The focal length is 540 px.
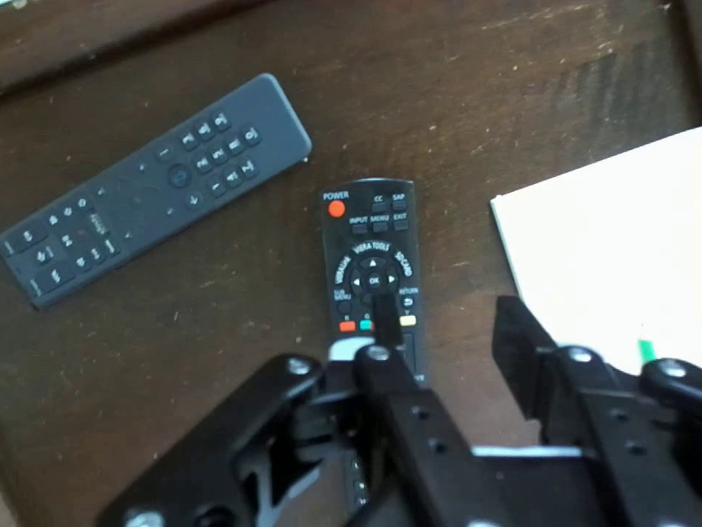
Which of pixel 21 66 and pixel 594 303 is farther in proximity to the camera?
pixel 594 303

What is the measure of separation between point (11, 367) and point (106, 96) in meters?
0.160

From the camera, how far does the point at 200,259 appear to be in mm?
296

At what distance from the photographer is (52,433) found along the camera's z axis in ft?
1.003

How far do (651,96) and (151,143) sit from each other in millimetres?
266

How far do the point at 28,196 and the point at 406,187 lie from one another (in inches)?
7.99

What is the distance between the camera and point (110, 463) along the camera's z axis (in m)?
0.309

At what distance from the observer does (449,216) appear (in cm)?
29.9

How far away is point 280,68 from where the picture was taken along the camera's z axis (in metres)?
0.285

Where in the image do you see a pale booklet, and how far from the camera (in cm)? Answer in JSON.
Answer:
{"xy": [635, 256], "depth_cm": 30.5}

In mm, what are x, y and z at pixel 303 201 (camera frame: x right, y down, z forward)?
(-26, -34, 294)

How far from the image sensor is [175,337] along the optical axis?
0.301 meters

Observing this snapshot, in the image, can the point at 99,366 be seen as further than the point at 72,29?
Yes

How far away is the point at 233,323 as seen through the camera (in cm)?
30.1

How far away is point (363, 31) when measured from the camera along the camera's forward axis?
0.284 meters

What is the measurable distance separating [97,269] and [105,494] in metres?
0.136

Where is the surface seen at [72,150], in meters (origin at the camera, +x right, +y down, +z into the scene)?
(-0.149, -0.061, 0.287)

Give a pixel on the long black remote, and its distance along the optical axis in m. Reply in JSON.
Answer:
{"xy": [380, 238], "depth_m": 0.275}

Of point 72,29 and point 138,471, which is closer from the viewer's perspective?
point 72,29
